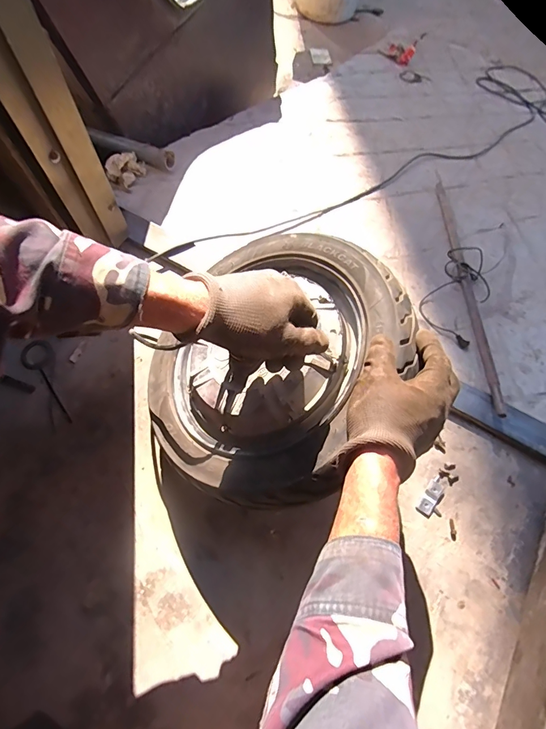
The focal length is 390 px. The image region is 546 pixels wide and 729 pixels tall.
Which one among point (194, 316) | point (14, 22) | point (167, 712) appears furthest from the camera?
point (167, 712)

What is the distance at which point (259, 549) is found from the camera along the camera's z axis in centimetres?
54.2

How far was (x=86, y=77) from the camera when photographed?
668mm

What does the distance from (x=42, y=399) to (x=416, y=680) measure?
26.09 inches

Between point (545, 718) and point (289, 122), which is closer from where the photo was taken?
point (545, 718)

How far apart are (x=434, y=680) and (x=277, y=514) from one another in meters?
0.286

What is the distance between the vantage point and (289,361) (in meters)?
0.391

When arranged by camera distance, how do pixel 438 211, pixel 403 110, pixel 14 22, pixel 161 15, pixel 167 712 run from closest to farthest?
pixel 14 22
pixel 167 712
pixel 161 15
pixel 438 211
pixel 403 110

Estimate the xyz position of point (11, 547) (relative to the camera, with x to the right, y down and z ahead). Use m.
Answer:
(-0.357, 0.249, 0.528)

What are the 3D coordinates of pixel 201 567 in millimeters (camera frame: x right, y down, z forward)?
(-99, 278, 533)

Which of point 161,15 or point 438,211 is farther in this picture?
point 438,211

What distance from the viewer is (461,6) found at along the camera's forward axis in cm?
164.6

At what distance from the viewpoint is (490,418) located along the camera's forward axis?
1.973ft

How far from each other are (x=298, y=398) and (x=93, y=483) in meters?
0.350

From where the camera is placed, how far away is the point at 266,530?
0.549 meters

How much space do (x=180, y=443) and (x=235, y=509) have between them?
0.143 m

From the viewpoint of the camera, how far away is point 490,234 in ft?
2.905

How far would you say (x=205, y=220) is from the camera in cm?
77.1

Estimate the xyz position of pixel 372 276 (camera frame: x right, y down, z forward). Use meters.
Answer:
(0.114, -0.100, 0.443)

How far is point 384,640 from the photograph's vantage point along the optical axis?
0.250m

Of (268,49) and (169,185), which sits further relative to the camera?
(268,49)

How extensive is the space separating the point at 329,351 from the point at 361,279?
0.315 feet

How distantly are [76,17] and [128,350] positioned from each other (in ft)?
1.696
